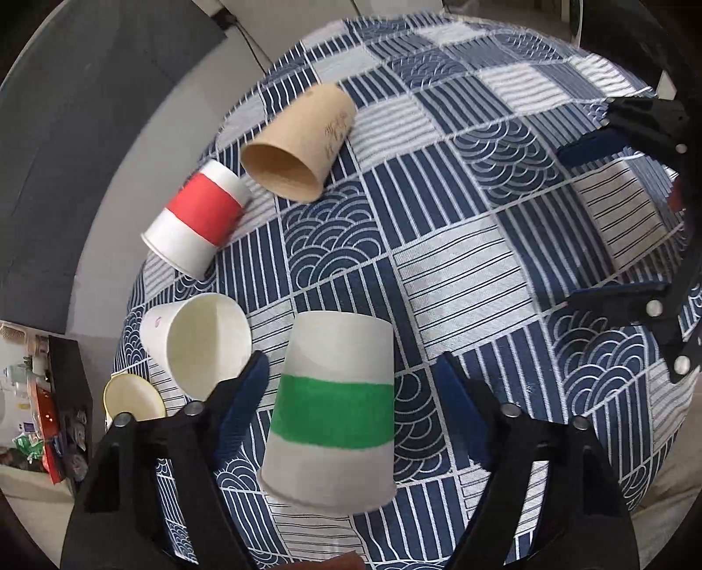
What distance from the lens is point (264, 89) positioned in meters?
0.28

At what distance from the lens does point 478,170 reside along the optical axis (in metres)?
0.16

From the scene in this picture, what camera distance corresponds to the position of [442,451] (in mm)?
132

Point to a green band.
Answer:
(331, 407)

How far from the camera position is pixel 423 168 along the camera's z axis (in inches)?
7.03

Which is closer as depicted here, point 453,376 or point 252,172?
point 453,376

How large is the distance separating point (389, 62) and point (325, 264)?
246 millimetres

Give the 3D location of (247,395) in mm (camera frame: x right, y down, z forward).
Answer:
(-39, 42, 91)

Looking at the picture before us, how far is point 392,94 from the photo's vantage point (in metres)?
0.21

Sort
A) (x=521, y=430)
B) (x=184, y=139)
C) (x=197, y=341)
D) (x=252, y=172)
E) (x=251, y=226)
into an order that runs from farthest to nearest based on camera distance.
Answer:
1. (x=184, y=139)
2. (x=251, y=226)
3. (x=252, y=172)
4. (x=197, y=341)
5. (x=521, y=430)

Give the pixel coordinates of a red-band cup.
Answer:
(197, 219)

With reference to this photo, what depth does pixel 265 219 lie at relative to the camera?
0.22m

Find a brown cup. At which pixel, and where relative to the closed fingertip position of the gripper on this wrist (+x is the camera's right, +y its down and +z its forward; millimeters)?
(301,148), offset (-30, -121, 22)

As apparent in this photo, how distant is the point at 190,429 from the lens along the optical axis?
0.06 metres

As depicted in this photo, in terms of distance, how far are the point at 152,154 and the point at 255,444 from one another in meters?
0.87

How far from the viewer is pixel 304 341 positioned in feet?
0.39

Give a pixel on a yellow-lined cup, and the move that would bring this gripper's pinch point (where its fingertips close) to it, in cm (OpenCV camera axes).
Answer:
(131, 397), offset (-23.1, 8.3, 6.7)

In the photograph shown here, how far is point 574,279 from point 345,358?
147 mm

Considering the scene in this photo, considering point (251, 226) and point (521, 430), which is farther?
point (251, 226)

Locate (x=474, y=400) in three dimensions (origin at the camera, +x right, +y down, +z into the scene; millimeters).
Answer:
(42, 39, 78)

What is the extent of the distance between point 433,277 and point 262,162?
5.99 inches

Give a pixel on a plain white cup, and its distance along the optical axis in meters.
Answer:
(200,340), 0.165 meters
